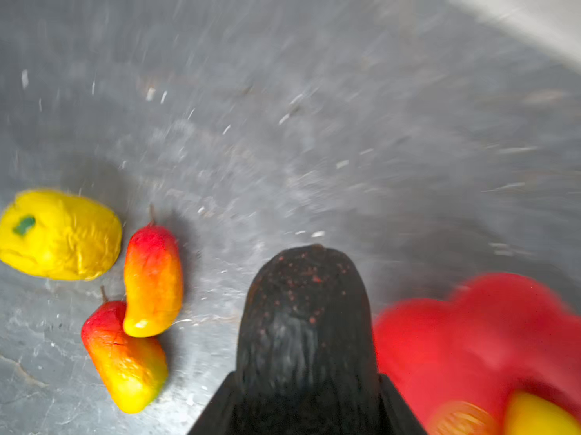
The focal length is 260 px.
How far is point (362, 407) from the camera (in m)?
0.067
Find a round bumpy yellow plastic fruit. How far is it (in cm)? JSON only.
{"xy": [58, 233], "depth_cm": 18.1}
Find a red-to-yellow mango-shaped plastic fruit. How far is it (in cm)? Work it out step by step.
Position in the image: (129, 359)
Edges: (100, 306), (152, 400)
Span in the image = sqrt((152 - 100)**2 + (400 - 306)**2) = 107 px
Real span ~ 7.8 cm
Depth = focal length * real span / span in the image = 260 * 7.8 / 107 = 19.0 cm
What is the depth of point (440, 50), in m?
0.278
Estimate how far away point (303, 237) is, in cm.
24.2
